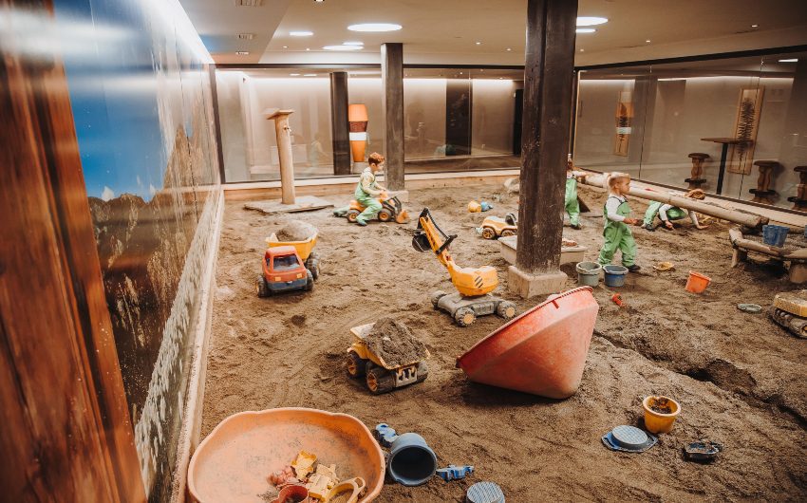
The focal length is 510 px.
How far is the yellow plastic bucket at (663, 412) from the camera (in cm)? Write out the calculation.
Endpoints: (642, 410), (681, 410)
Real size ≈ 26.9 cm
Size in the image = 681 − 642 = 39 px
Distance from the camera = focal length × real size ÷ size in the image = 510 × 26.9 ÷ 39 = 351.8 cm
